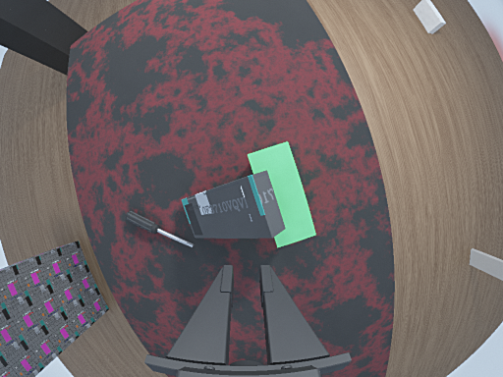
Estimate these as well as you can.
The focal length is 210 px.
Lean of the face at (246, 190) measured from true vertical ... 48°
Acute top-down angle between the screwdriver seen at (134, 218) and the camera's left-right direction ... 20°
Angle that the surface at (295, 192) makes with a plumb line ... 90°
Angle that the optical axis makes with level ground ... 86°
